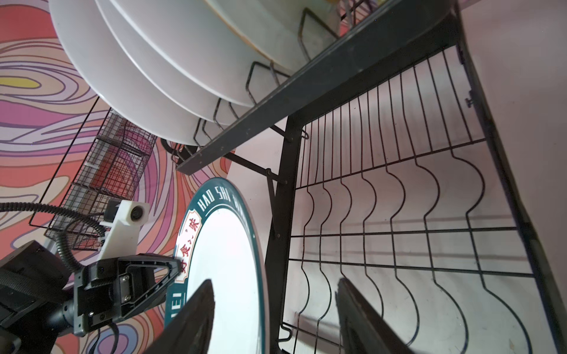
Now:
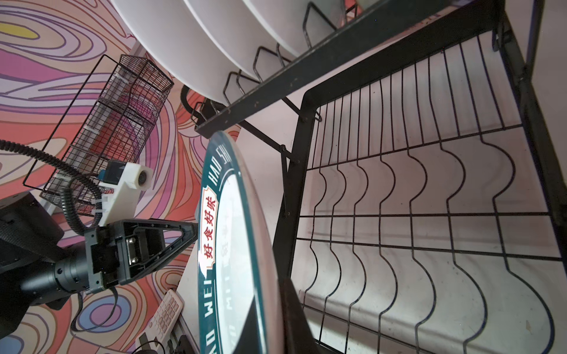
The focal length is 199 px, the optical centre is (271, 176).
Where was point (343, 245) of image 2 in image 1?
[332, 265]
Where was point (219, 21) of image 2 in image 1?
[177, 83]
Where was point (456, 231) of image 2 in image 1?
[434, 248]
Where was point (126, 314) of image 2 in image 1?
[133, 343]
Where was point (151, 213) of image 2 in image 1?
[153, 240]
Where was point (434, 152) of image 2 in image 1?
[410, 168]
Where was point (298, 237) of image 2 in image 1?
[290, 258]
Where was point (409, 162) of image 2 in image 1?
[388, 178]
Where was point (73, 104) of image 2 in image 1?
[74, 143]
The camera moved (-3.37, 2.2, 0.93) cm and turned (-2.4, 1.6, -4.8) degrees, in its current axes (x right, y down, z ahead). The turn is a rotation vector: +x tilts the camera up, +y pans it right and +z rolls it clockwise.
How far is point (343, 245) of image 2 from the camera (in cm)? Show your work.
In image 1: (332, 265)
Lens distortion: small
With the camera's turn undone = (332, 265) rotated by (2.4, -1.6, 4.8) degrees = (318, 259)
Parallax in x = 318 - 343 = -25 px
Pixels from centre = 318 - 271 = 47 px
Depth = (focal length * move right - pixels from centre * move ahead) / parallax = (199 * (-3.37) - 47 * 0.93) / (-25) = (-670.63 - 43.71) / (-25) = -714.34 / (-25) = 28.6 cm
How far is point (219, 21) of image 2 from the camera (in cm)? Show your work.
In image 1: (177, 83)
Lens distortion: small, but non-square pixels can throw off triangulation
Depth ~ 13.7 cm
